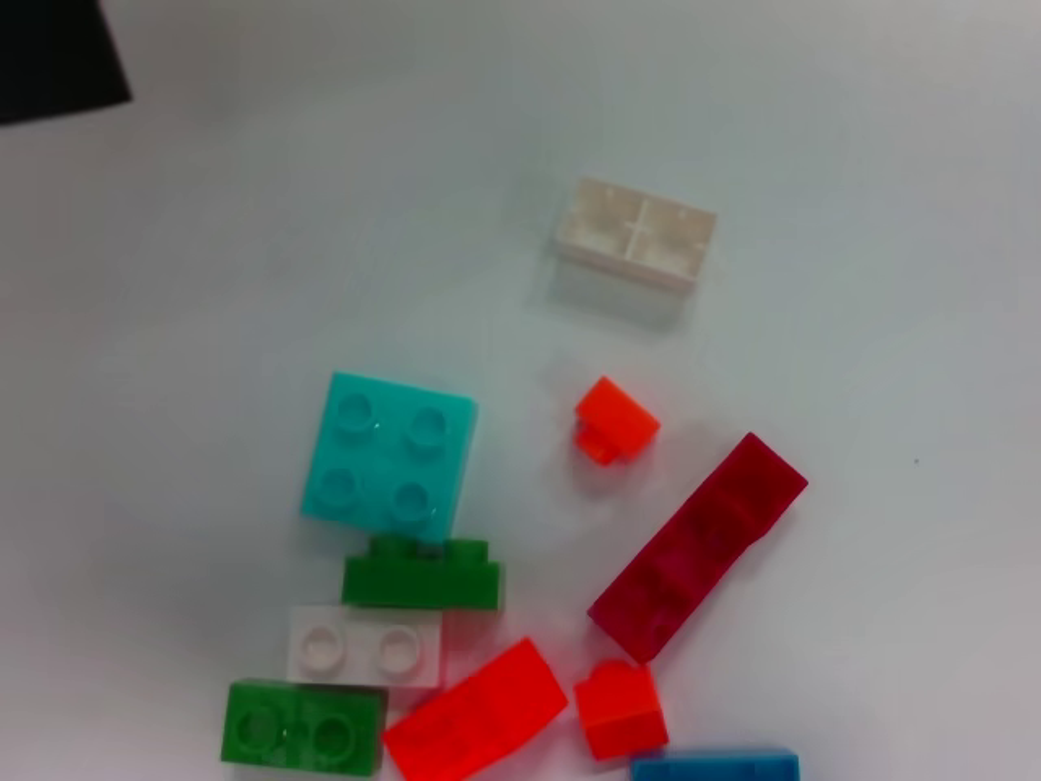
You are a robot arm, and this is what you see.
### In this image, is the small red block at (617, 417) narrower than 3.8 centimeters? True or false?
true

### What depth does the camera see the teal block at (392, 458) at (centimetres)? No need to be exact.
~20 centimeters

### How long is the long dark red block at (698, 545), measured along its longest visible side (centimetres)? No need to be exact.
~5 centimeters

